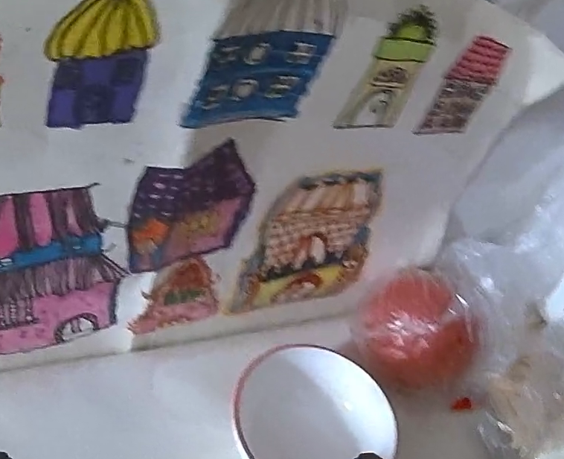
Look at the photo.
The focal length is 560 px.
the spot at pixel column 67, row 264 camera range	0.23 meters
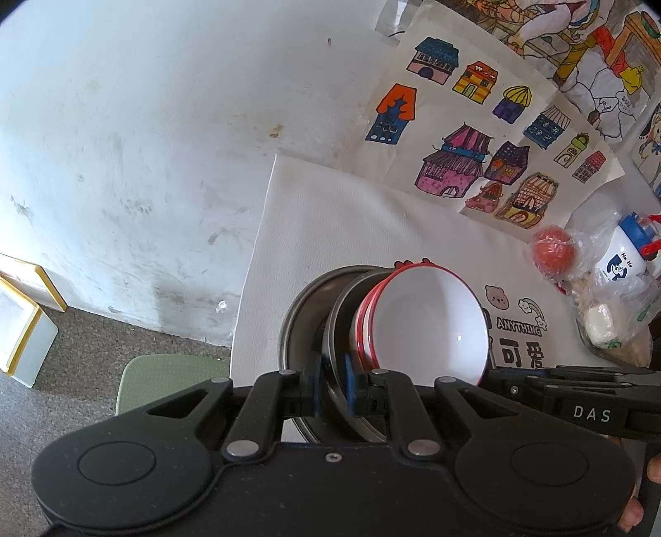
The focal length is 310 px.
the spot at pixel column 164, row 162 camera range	0.34 meters
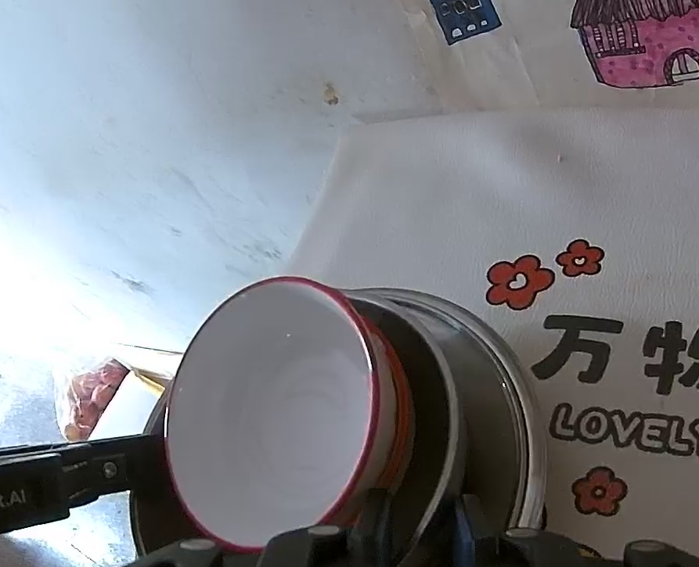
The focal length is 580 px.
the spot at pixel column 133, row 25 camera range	0.41 meters
